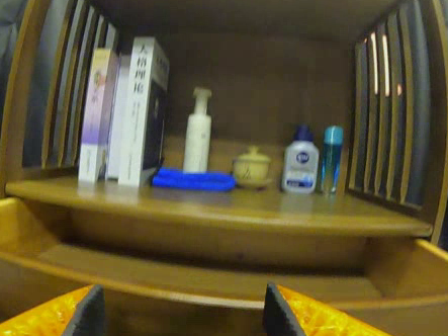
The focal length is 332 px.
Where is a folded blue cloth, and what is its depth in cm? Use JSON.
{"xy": [193, 180], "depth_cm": 52.6}
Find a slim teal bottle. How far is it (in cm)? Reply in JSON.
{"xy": [333, 157], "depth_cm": 56.9}
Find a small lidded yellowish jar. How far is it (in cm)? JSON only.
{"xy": [252, 167], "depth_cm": 58.3}
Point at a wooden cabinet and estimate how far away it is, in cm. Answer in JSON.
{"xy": [237, 86], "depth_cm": 67.8}
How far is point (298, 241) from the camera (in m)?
0.458
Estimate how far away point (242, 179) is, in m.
0.589
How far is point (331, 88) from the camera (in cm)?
65.1
